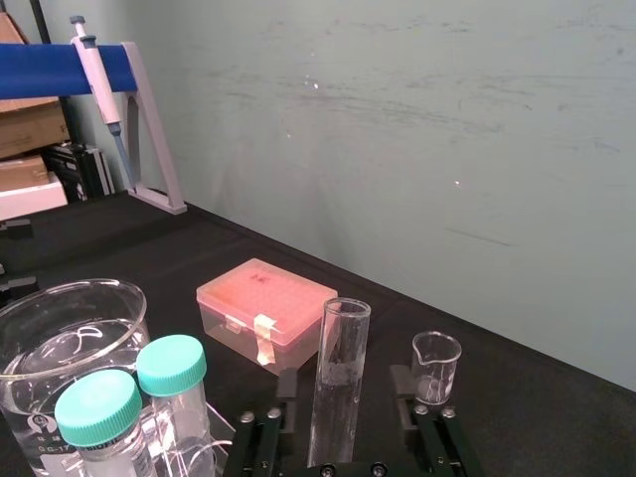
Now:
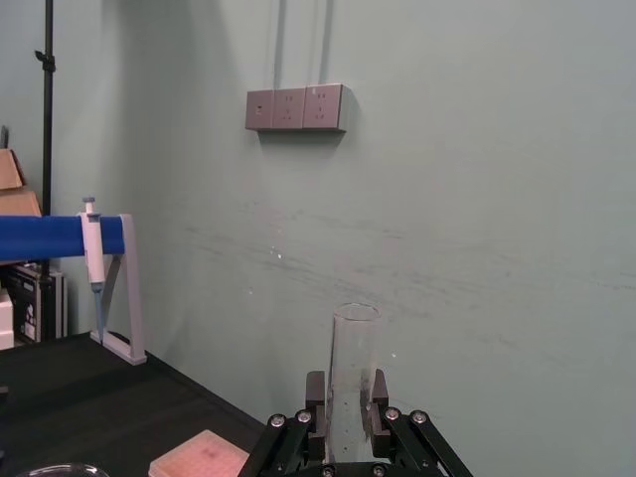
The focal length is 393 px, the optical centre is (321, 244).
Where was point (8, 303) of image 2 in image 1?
[57, 184]
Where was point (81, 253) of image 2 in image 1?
[89, 91]
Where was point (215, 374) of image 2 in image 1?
[263, 229]
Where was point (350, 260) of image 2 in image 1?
[401, 74]
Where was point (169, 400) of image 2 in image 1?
[214, 242]
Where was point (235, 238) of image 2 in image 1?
[262, 73]
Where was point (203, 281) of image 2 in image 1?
[236, 132]
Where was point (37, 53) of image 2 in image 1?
out of view
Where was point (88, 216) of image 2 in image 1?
[82, 40]
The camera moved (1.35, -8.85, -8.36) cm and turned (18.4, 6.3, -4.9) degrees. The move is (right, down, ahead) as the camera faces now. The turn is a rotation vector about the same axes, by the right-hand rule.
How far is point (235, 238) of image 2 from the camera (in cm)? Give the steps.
Same point in image 1: (262, 73)
Lens distortion: small
Corrected for the turn = (262, 73) rotated by (-18.4, -6.3, 4.9) degrees = (232, 201)
Disparity in y = 201 - 238 = -37 px
Pixels from centre = 201 - 244 = -43 px
Depth = (focal length * move down - pixels from centre * move ahead) / disparity = (393 * (-8.85) - (-43) * (-8.36)) / (-37) = (-3478.05 - 359.48) / (-37) = -3837.53 / (-37) = 103.7 cm
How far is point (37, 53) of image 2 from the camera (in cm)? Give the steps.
Same point in image 1: out of view, so can't triangulate
Depth by eye ~ 95.5 cm
